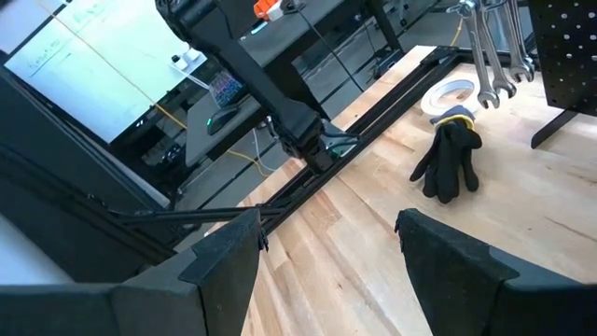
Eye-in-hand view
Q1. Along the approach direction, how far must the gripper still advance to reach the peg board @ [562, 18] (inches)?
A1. 10.7

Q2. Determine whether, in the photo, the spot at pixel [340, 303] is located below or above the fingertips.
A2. below

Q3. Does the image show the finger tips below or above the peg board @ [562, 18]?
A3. below

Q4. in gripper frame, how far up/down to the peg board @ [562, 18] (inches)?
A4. up 3.7

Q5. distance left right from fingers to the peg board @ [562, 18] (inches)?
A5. right 10.8

